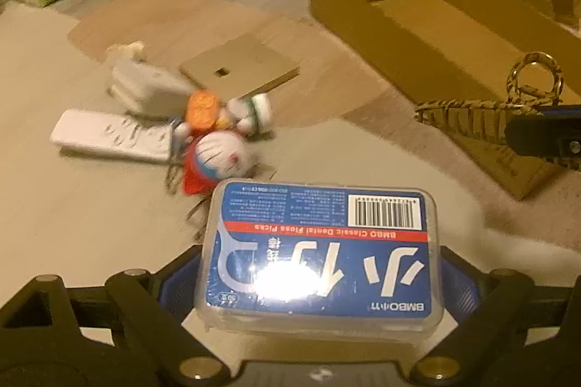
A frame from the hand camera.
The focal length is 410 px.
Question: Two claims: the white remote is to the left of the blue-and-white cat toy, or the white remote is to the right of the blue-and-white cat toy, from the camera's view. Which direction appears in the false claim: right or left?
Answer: Right.

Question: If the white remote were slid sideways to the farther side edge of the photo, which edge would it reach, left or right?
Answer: Right.

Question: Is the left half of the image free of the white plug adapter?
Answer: No.

